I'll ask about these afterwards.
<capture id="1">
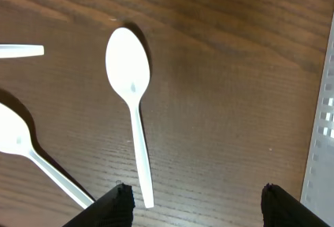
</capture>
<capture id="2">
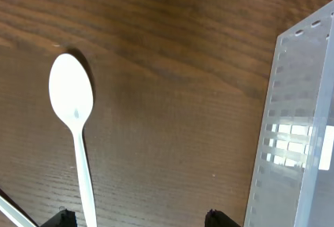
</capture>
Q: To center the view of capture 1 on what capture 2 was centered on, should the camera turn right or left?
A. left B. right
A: B
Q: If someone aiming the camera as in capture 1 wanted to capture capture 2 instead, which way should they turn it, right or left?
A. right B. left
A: A
